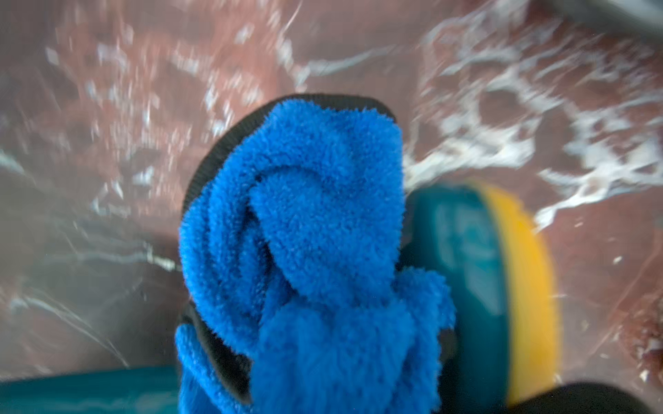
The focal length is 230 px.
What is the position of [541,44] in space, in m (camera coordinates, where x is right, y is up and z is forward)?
(0.110, 0.076, 0.118)

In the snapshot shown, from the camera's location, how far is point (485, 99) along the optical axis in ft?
0.414

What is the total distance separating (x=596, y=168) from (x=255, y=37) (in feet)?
0.660

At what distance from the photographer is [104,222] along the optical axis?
0.542ft

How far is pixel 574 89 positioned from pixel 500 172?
5.1 centimetres

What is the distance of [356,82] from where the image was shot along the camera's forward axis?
13.0 centimetres

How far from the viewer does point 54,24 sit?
0.139m

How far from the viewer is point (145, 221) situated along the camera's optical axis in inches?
6.37

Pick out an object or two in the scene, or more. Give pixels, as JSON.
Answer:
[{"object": "bunched bright blue cloth", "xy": [304, 232]}, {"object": "sole", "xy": [527, 272]}]

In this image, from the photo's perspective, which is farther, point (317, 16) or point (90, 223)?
point (90, 223)

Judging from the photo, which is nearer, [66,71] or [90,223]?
[66,71]

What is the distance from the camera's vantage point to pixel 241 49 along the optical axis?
0.433 feet

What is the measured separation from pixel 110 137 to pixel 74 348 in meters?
0.174

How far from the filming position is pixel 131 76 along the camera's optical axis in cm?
14.1

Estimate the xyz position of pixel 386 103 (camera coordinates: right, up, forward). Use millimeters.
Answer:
(34, 53, 131)

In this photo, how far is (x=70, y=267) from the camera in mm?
176
